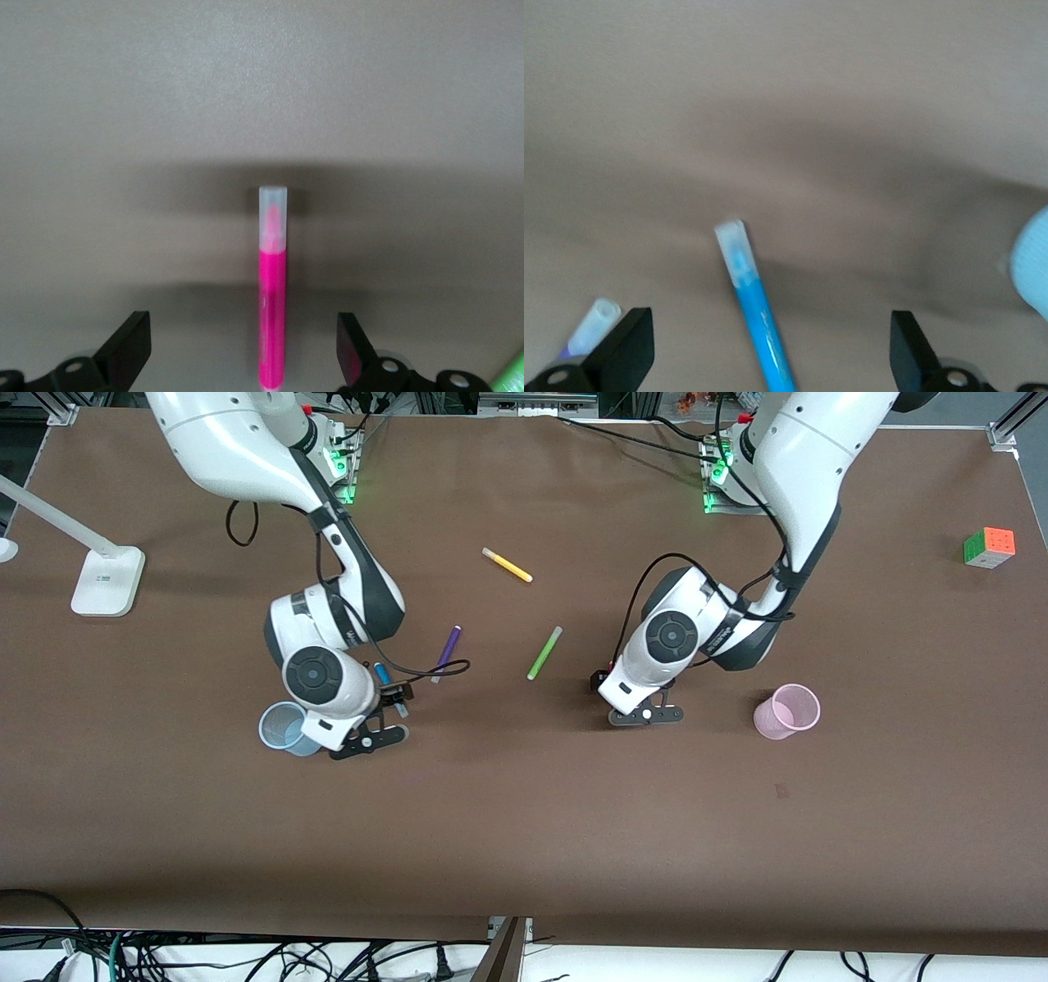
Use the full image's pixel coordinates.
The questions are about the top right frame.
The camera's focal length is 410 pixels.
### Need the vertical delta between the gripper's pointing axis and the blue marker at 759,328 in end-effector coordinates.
Move 1.5in down.

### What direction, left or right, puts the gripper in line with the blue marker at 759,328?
I'm going with left.

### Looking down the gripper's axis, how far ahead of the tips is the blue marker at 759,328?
About 2.7in.

